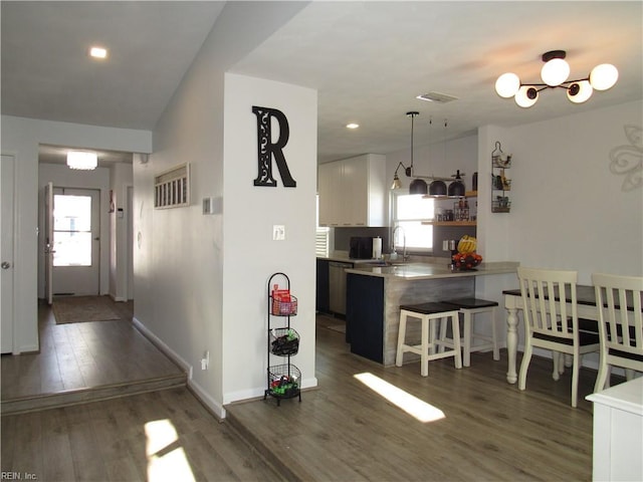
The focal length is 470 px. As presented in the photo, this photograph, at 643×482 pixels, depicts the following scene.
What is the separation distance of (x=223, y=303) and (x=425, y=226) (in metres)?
3.66

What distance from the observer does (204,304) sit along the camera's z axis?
365 centimetres

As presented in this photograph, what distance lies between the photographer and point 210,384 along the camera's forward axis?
3.52 meters

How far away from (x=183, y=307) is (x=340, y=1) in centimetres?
294

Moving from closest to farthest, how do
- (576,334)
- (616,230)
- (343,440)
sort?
(343,440)
(576,334)
(616,230)

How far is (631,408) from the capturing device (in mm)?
1328

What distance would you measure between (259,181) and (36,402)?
234cm

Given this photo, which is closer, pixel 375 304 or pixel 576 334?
pixel 576 334

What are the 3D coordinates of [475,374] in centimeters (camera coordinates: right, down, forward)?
(135, 116, 410)

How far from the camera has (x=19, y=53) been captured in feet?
11.8

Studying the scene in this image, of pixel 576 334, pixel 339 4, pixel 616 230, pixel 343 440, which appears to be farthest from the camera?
pixel 616 230

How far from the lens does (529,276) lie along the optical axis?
11.7ft

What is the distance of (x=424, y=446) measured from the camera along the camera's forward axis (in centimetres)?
270

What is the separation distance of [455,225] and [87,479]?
430 cm

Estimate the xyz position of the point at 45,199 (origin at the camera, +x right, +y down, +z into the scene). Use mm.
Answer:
(-4814, -728, 8188)

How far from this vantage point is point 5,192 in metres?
4.78

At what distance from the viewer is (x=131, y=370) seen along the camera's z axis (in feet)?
13.6

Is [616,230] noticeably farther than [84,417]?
Yes

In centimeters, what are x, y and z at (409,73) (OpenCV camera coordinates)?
(61, -117, 328)

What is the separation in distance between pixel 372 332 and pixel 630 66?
2916mm

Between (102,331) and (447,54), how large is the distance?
5.02 meters

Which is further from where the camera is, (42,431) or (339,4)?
(42,431)

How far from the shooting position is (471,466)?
8.11 feet
